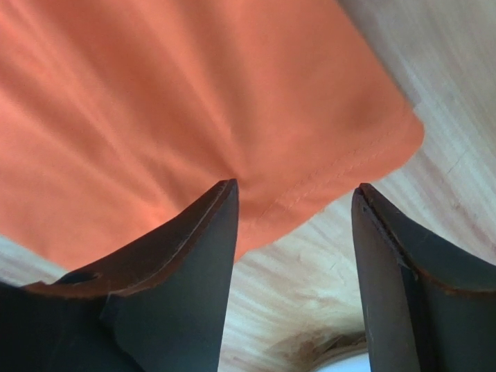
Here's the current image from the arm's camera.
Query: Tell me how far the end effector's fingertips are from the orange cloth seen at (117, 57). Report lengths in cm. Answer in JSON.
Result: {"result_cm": 8.3}
